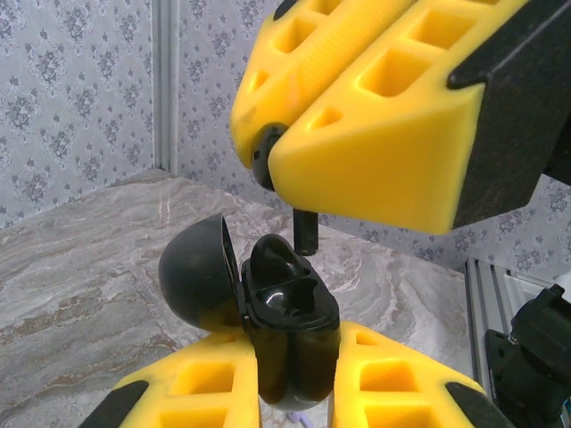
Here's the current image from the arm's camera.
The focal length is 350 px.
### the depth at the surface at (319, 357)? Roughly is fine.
74 millimetres

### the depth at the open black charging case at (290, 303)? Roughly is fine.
82 millimetres

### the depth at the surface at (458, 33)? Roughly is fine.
64 millimetres

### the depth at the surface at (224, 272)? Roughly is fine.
76 millimetres

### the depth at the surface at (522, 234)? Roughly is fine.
651 millimetres

